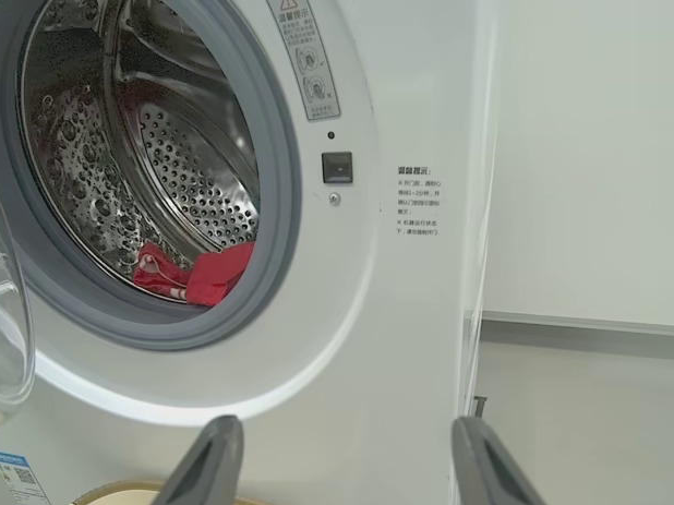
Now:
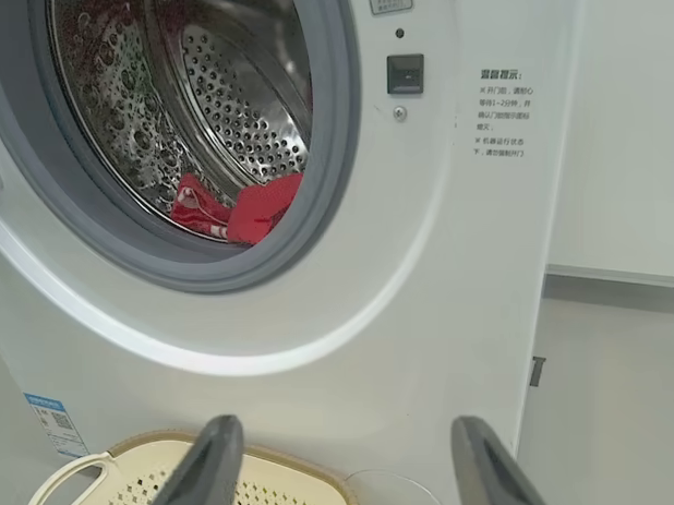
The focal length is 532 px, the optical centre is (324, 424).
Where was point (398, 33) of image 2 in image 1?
[330, 135]
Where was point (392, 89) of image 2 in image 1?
[326, 179]
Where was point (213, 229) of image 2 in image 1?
[172, 291]
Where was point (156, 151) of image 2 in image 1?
[116, 217]
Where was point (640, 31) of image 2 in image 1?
[552, 107]
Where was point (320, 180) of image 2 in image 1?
[268, 254]
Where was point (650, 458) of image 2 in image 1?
[585, 487]
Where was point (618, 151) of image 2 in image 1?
[541, 210]
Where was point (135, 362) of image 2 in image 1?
[100, 416]
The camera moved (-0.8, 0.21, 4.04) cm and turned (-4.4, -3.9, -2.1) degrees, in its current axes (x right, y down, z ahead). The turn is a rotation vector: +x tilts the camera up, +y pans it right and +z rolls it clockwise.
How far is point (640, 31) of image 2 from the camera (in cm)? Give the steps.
Match in image 1: (552, 107)
Lens distortion: too large to triangulate
Depth ~ 69.6 cm
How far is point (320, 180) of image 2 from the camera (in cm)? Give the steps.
Match in image 1: (268, 254)
Lens distortion: small
Corrected for the turn = (268, 254) rotated by (4.4, 3.9, 2.1) degrees = (311, 207)
Disparity in y = 207 - 180 = 27 px
Pixels from centre = 207 - 424 = -217 px
Depth = (focal length * move down - pixels from centre * move ahead) / disparity = (532 * 0.21 - (-217) * 4.04) / 27 = (111.72 - (-876.68)) / 27 = 988.4 / 27 = 36.6 cm
